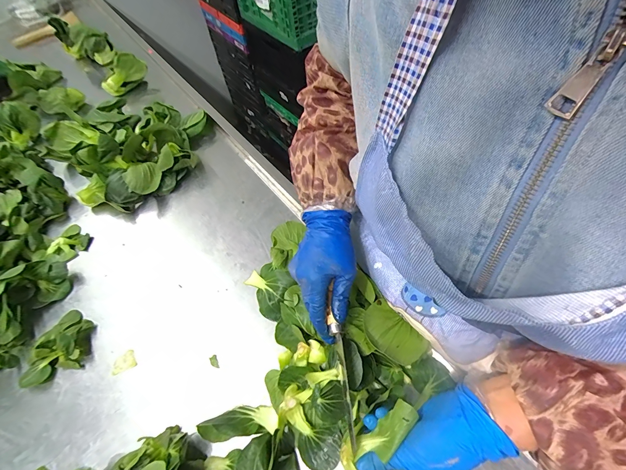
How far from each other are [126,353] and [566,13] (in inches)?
20.22

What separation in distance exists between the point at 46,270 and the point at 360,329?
464 mm

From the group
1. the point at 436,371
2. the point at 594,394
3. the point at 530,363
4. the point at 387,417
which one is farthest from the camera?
the point at 436,371

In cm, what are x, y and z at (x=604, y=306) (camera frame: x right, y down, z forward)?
(13.2, 3.2, 13.8)

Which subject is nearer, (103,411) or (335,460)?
(335,460)

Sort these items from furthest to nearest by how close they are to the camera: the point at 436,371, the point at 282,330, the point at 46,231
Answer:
the point at 46,231 > the point at 282,330 > the point at 436,371

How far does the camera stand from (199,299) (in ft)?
1.46

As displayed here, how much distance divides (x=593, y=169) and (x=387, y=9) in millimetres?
140

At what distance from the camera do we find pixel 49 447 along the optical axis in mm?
356

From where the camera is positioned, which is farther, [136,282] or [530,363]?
[136,282]

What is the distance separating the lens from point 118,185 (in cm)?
52.2

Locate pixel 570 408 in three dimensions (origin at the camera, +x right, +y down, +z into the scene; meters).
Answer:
(0.175, 0.118, 0.208)

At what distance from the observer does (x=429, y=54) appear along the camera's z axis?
0.16 meters

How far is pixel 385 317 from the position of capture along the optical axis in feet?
1.13

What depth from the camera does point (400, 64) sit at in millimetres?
180

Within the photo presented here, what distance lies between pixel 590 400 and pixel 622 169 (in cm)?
17.0

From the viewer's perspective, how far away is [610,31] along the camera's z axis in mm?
118

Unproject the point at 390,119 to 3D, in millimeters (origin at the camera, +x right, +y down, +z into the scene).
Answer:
(51, -75, 199)

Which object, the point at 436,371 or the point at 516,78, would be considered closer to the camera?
the point at 516,78

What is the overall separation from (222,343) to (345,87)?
35.9 cm

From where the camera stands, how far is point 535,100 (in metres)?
0.14

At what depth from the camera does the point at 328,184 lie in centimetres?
35.4

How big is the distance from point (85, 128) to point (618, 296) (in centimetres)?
77.3
